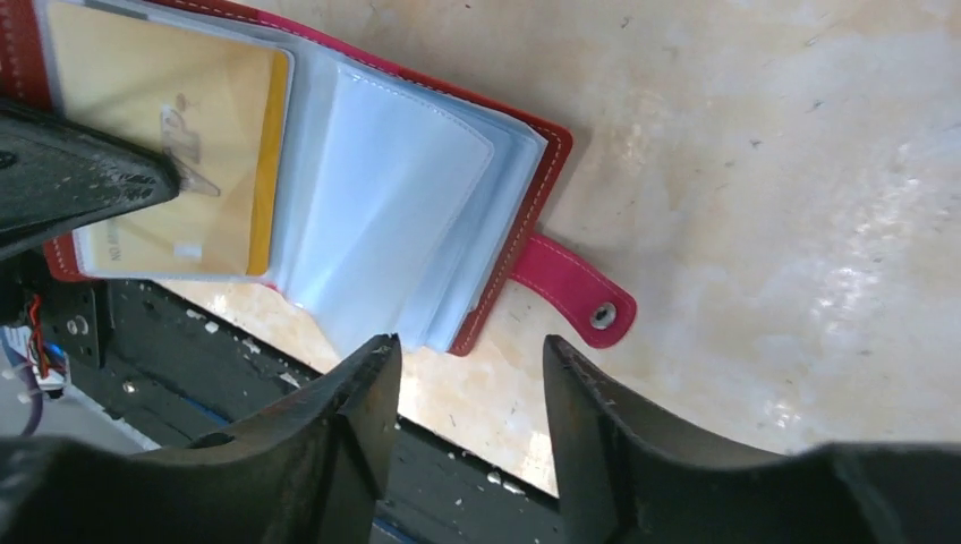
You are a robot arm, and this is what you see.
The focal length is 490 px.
Prompt: How deep is the red cover near [25, 87] relative to the fingertips, in the gripper's pointing direction? Answer in a sentence.
Response: That'd be 3.8 centimetres.

Prompt: Relative to where the hand is now, is the red cover near [25, 87] left or right? Tell me briefly.
Response: Confirmed: left.

Prompt: How far forward must the end effector still travel before its fingertips draw level with the red card holder near [555, 272]? Tell me briefly.
Response: Roughly 3.3 centimetres ahead of the tips.

Prompt: Check whether the end effector's approach axis comes within 2 centimetres of the red card holder near [555, 272].
Response: No

